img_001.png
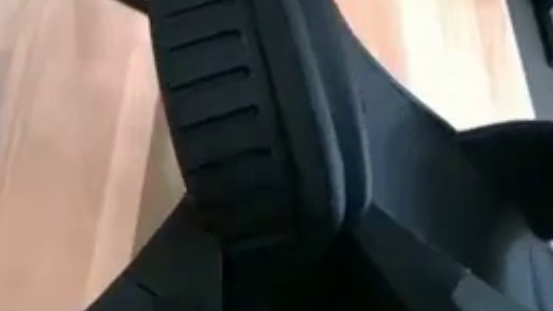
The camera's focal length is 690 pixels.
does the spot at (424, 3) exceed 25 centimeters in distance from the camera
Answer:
Yes.
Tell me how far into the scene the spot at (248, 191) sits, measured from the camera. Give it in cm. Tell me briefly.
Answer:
Approximately 8.8 centimeters.
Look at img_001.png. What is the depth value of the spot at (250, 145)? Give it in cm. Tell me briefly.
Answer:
Looks like 8.8 centimeters.
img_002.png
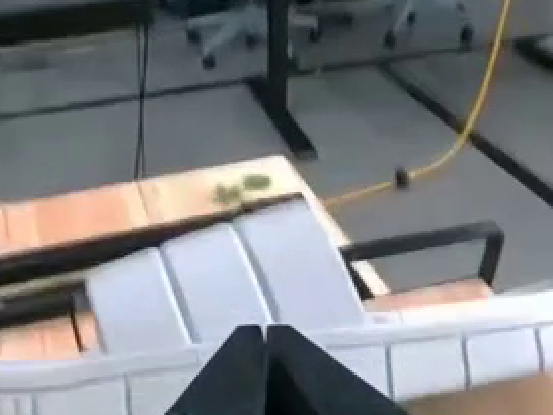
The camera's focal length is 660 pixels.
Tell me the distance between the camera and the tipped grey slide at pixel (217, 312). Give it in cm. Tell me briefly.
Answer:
21.1 centimeters, roughly.
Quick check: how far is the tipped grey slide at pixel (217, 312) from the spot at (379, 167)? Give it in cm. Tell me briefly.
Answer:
Approximately 238.8 centimeters.
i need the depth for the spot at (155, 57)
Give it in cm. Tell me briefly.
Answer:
The camera is 344.7 centimeters from the spot at (155, 57).
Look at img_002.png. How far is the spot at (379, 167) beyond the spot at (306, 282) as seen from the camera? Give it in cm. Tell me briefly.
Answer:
About 233.4 centimeters.
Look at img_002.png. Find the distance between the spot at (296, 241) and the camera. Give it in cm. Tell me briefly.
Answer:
It's 22.6 centimeters away.
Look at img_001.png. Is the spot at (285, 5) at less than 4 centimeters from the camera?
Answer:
No.
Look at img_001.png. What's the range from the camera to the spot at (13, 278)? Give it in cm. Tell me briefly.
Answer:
Around 29.9 centimeters.
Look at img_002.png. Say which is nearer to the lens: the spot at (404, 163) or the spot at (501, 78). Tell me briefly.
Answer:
The nearer one is the spot at (404, 163).
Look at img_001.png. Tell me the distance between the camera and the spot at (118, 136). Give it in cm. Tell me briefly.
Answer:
36.8 centimeters, roughly.
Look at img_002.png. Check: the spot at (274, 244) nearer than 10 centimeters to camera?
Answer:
No.
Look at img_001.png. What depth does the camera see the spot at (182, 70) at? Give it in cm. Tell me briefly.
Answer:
Approximately 9.0 centimeters.
